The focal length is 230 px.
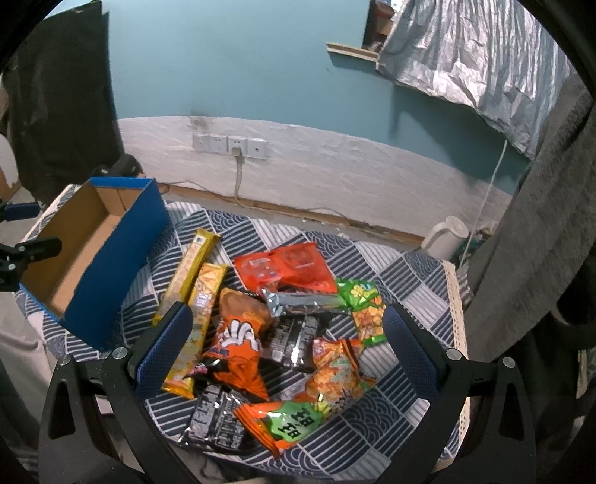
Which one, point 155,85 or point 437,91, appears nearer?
point 437,91

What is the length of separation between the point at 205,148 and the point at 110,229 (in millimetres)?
606

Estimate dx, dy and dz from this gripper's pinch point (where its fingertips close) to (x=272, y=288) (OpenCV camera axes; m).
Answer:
(-0.025, 0.036, 0.222)

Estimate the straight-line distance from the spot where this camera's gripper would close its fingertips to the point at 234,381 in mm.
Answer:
178

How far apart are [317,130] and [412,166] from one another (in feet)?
1.261

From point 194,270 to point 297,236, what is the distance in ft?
0.657

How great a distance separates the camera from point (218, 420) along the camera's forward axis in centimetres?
19.9

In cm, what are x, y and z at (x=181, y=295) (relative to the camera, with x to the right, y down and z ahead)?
(-16.0, 8.1, 31.2)

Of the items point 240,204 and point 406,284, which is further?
point 240,204

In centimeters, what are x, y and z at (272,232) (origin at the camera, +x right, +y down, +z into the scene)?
(-2.9, -1.6, 43.9)

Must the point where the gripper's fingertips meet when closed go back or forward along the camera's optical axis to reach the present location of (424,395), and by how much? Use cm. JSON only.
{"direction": "back", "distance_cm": 7.0}

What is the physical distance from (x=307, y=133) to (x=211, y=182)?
1.704 ft

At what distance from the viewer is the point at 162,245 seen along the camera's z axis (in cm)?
39.9

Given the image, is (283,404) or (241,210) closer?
(283,404)

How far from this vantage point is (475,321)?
0.303 m

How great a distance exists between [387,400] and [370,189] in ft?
2.577

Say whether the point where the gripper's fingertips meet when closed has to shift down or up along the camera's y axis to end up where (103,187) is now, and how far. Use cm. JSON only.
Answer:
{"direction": "up", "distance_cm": 16.3}

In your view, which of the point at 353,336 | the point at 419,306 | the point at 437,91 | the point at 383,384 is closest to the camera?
the point at 383,384

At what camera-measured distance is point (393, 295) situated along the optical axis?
391 millimetres

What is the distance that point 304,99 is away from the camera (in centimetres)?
68.1

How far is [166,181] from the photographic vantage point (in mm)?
1081

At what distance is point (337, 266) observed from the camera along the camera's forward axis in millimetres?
416

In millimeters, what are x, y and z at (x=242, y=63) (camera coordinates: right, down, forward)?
(-158, -616, 613)

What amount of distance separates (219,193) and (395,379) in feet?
3.390

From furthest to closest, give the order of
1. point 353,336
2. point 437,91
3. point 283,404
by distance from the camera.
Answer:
1. point 437,91
2. point 353,336
3. point 283,404

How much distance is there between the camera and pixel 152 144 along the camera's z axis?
0.924 meters

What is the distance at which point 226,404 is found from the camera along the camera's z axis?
216 mm
